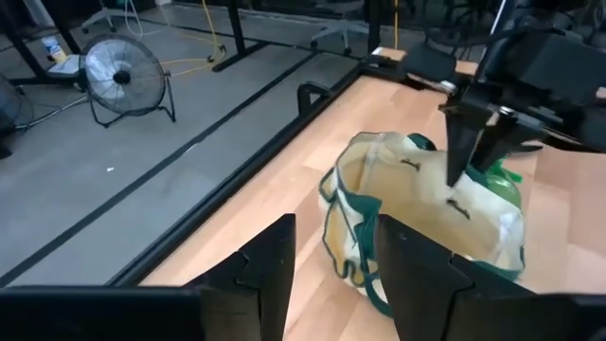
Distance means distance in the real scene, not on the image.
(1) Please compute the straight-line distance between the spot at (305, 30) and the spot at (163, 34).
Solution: I'd say 1.72 m.
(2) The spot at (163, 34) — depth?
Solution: 3.64 m from the camera.
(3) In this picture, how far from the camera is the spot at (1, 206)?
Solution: That's 1.72 m.
